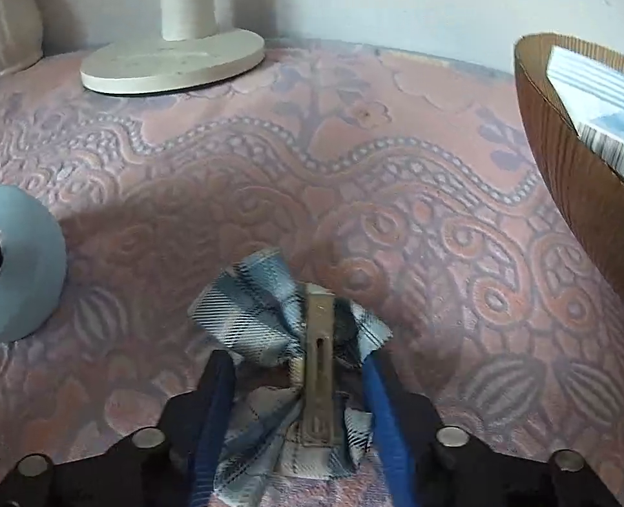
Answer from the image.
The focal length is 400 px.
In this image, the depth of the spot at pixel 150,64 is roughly 25cm.
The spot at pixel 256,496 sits 10cm from the camera.
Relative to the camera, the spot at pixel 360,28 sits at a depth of 35cm.
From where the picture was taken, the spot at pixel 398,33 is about 35cm away.
